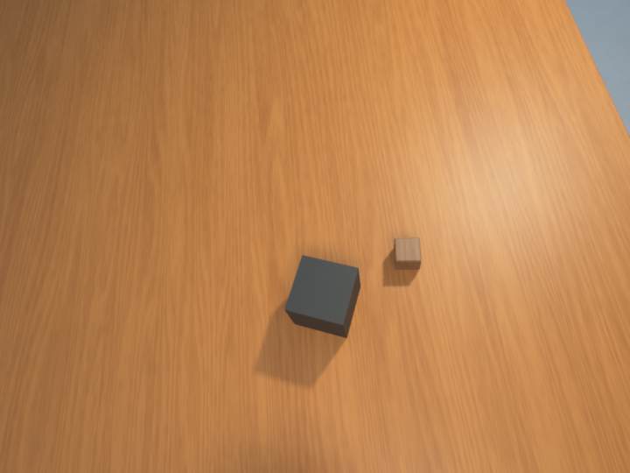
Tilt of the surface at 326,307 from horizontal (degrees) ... 0
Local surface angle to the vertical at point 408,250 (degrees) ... 90
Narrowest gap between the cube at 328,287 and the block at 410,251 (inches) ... 1.1
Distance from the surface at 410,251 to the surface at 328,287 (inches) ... 2.6
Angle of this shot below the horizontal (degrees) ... 64
